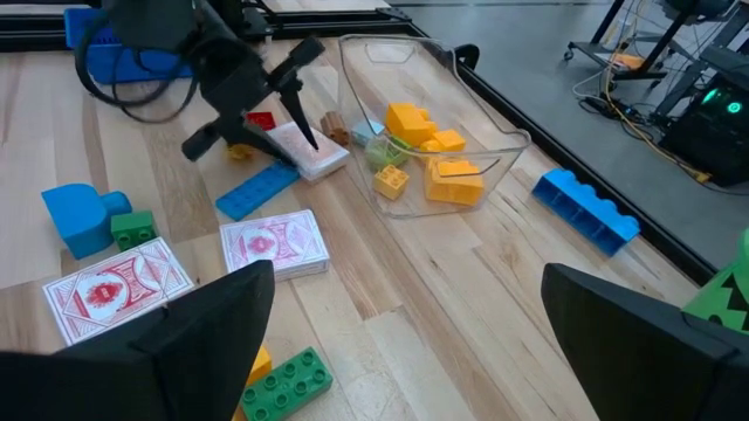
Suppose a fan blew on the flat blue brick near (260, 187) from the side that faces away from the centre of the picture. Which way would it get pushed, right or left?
right

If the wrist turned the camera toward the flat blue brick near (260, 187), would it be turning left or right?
left

